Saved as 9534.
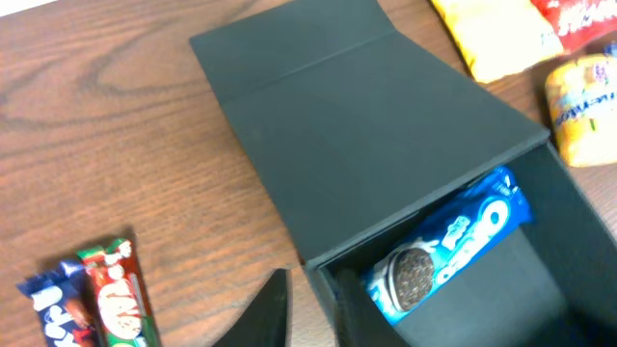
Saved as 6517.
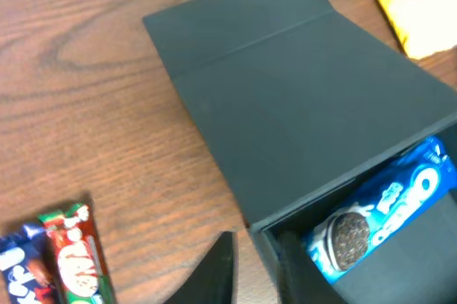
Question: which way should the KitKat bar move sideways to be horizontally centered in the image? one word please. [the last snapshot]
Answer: right

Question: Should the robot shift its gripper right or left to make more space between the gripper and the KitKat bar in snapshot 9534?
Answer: right

